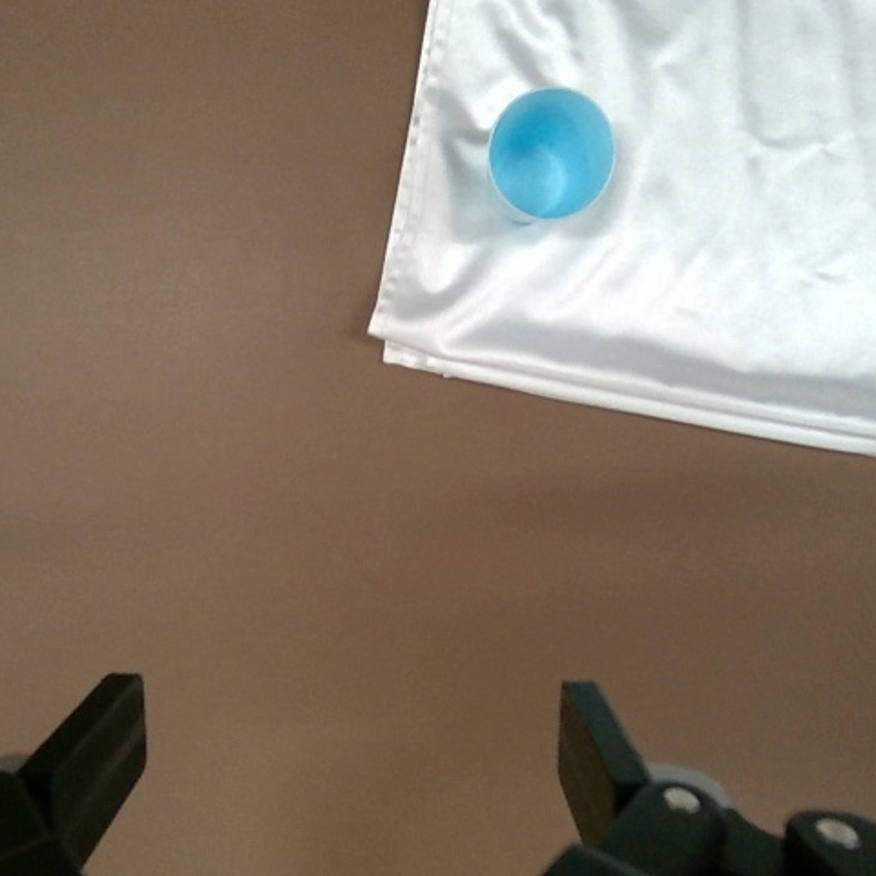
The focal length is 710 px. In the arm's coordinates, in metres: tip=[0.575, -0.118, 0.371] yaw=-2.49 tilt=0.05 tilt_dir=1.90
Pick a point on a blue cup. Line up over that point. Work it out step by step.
Blue cup: at (552, 145)
Where the gripper would land: (392, 460)
Gap right in the image ≈ 0.117 m
Gap up in the image ≈ 0.220 m
Image right, in the arm's axes = (cos(yaw), sin(yaw)) = (cos(-2.49), sin(-2.49)) = (-0.795, -0.606)
Image up, in the arm's axes = (-sin(yaw), cos(yaw)) = (0.606, -0.795)
Move = gap right × image right + gap up × image up = 0.117 × (-0.795, -0.606) + 0.220 × (0.606, -0.795) = (0.040, -0.246) m
Goal = tip + move = (0.575, -0.118) + (0.040, -0.246) = (0.615, -0.364) m
Length of the move = √(0.040² + (-0.246)²) = 0.249 m
Lined up before moving (within 0.02 m)? 0.249 ≥ 0.02, so no
